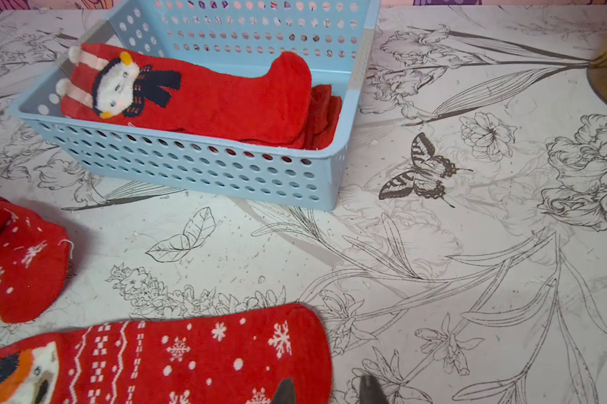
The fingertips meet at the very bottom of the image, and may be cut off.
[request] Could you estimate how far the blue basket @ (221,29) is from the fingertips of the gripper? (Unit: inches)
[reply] 15.9 in
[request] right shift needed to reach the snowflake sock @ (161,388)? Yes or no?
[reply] No
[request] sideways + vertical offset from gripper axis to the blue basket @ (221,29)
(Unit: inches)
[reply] 5.1 in left, then 4.7 in up
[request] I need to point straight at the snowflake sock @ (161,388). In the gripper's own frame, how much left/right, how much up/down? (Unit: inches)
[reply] 4.6 in left, then 4.1 in down
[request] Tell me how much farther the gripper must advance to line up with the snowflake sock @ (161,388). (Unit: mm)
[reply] 78 mm
